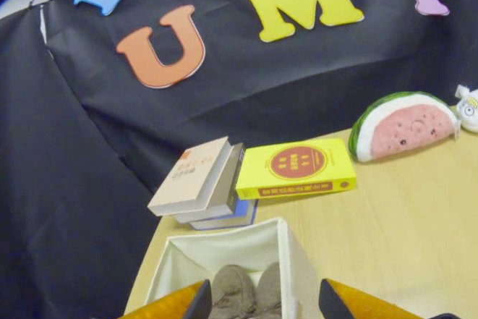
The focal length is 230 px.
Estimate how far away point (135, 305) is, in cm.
36.8
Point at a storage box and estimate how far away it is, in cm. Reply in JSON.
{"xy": [262, 244], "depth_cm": 31.0}
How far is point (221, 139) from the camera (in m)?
0.726
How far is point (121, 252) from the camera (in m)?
0.840
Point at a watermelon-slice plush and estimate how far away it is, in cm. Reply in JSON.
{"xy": [406, 121], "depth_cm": 45.9}
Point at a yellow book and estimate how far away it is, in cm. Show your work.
Pixel: (297, 168)
Edges: (238, 174), (351, 163)
Size in pixels = √((351 - 238)² + (174 - 163)²) = 114 px
True size ≈ 27.1 cm
Distance = focal length × true size / size in pixels = 230 × 27.1 / 114 = 54.7 cm
